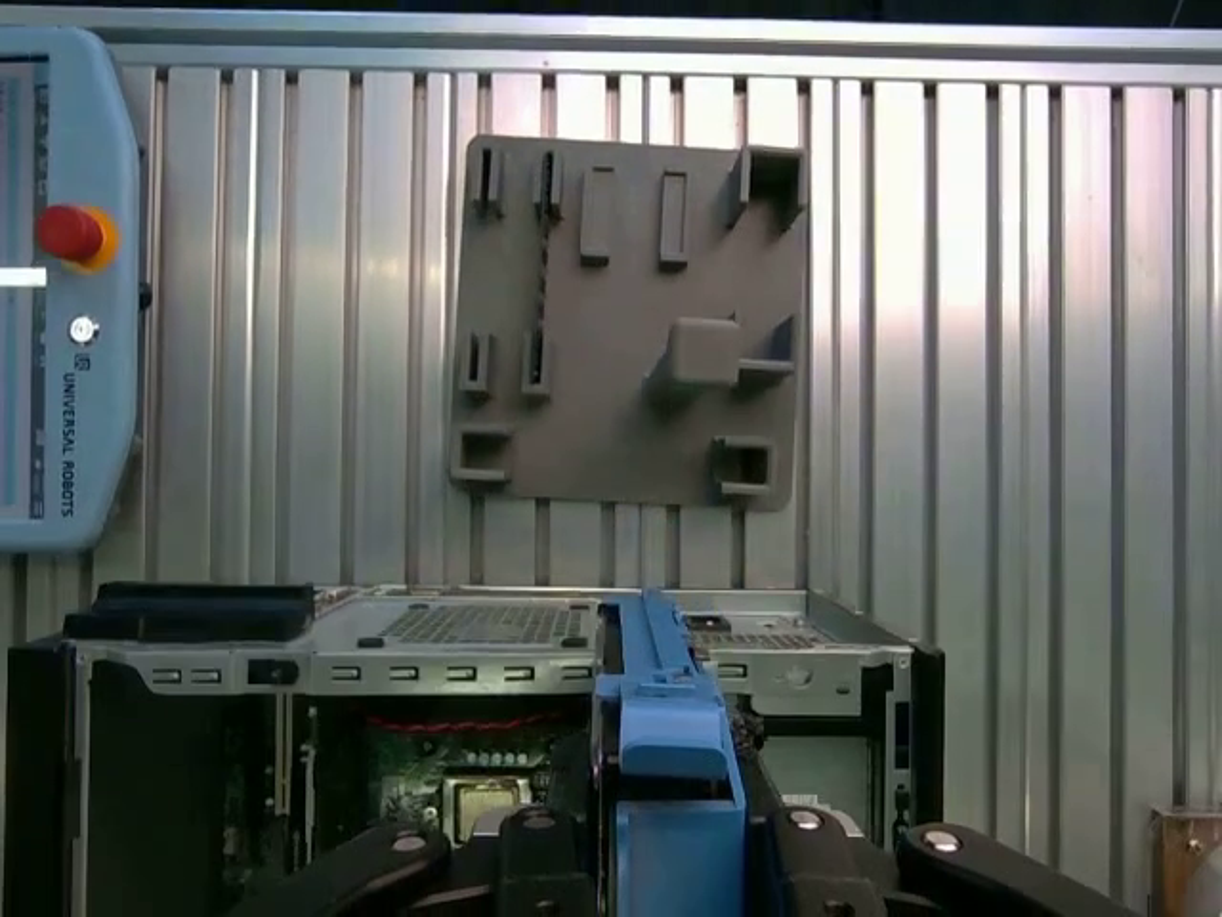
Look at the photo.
<question>Suppose a toy car drives from the red button at [69, 230] straight to the photo's left side. Does it have to cross the middle of the photo?</question>
<answer>No.</answer>
<question>Placing a thin print of this photo face up on a lightbox and looking down, which side would the red button at [69, 230] appear on: right or left?</question>
<answer>Left.</answer>
